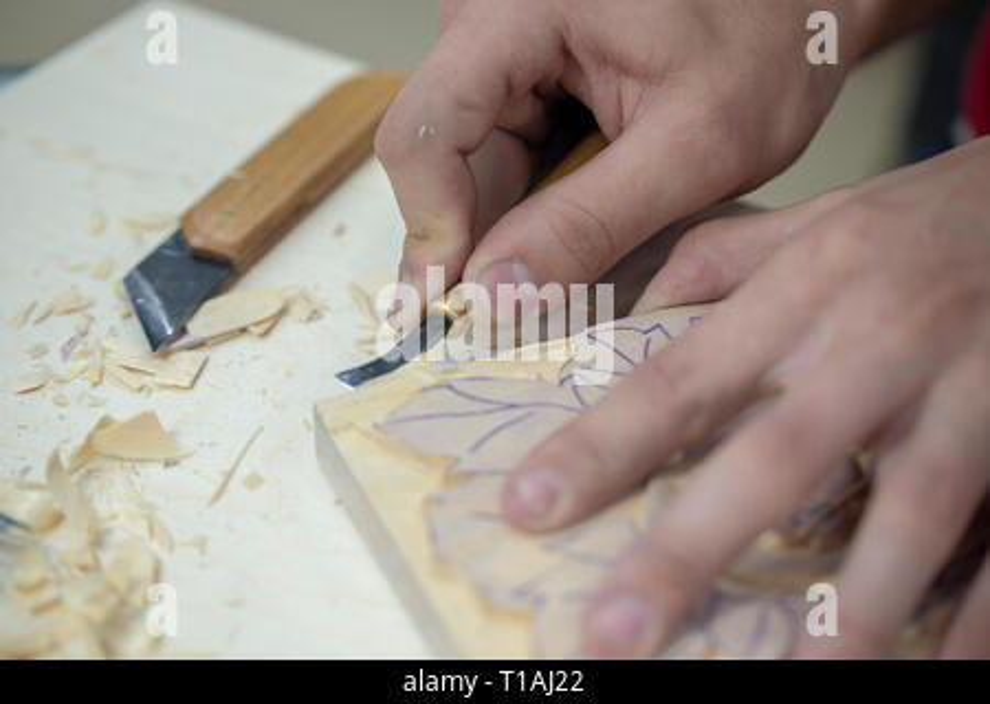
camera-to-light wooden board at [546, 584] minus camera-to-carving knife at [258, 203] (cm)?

-10.9cm

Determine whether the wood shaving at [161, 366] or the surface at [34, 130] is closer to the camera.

the wood shaving at [161, 366]

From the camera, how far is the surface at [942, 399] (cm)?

28.4cm

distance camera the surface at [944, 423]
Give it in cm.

28.1cm

